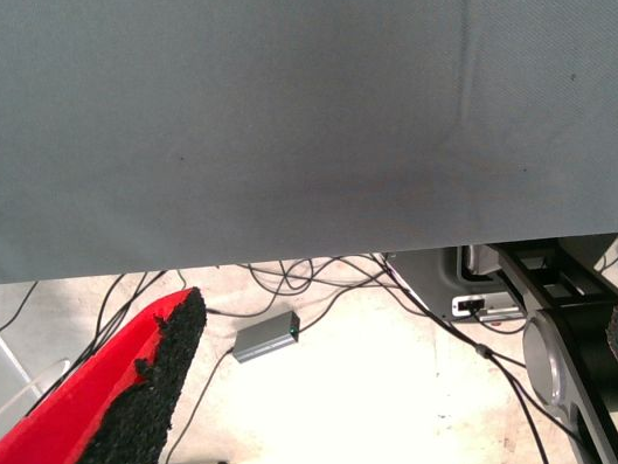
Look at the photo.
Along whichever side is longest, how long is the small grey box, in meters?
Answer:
Roughly 0.22 m at its longest.
